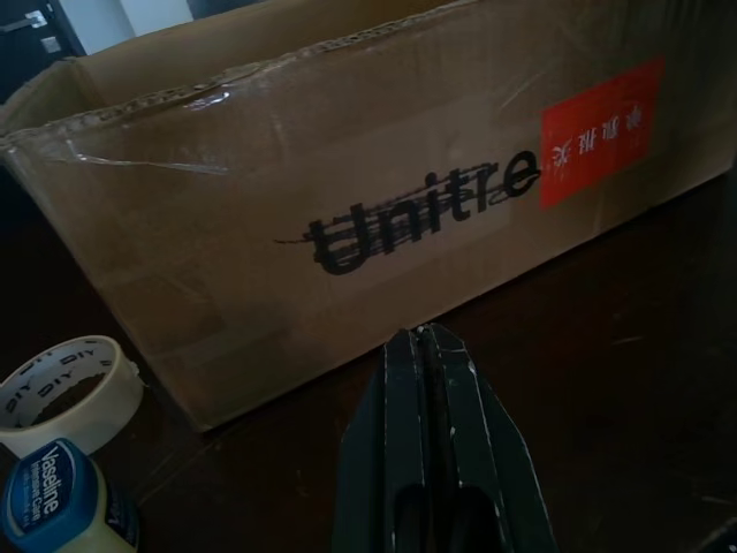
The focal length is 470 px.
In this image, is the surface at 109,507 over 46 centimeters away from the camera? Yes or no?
no
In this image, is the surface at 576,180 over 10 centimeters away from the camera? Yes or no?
yes
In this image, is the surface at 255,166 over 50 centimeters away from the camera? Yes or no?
no
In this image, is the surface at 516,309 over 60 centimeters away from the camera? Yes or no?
no
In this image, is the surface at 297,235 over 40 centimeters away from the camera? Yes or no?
no
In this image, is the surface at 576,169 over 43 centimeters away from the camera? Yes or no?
no
